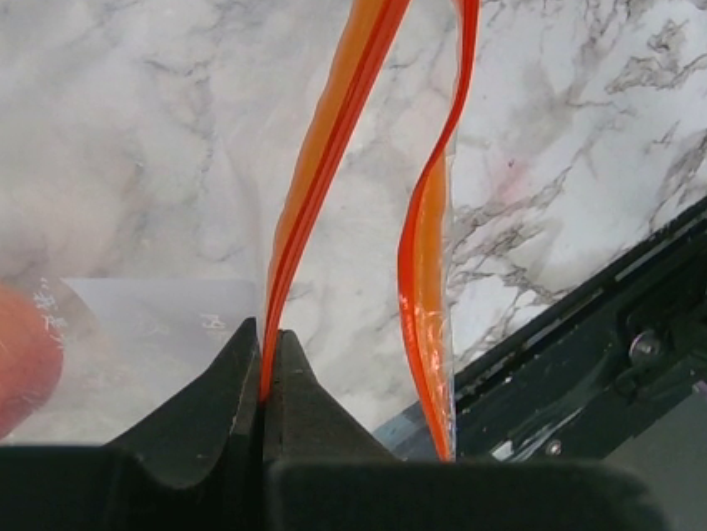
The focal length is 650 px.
The depth of the spot at pixel x=586, y=195 is 17.0 inches.
The straight-line distance between the spot at pixel x=493, y=42 and the spot at pixel x=598, y=165 is 4.6 inches.
The camera is separated from the spot at pixel x=493, y=42 by 14.3 inches.
The spot at pixel x=601, y=438 lies at roughly 19.8 inches from the camera.
In this image, the depth of the spot at pixel x=368, y=453 is roughly 3.1 inches.
